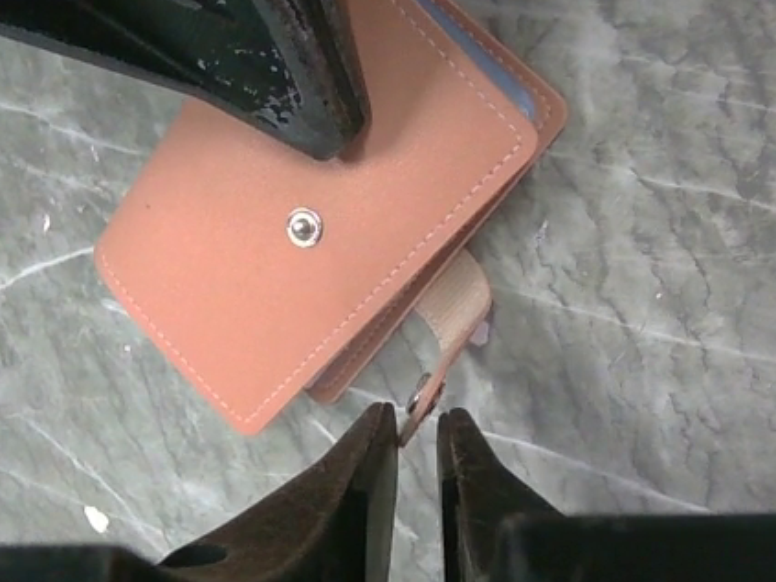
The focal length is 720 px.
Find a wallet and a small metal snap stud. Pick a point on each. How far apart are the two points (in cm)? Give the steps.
Wallet: at (270, 263), depth ≈ 16.7 cm
Small metal snap stud: at (303, 221), depth ≈ 16.2 cm
Gap in the image plane ≈ 1.2 cm
Depth gap = 16.7 - 16.2 = 0.5 cm
Straight-line distance = √(gap in the image plane² + depth gap²) = √(1.2² + 0.5²) = 1.3 cm
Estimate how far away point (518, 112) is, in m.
0.14
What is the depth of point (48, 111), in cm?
21.2
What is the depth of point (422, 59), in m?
0.15
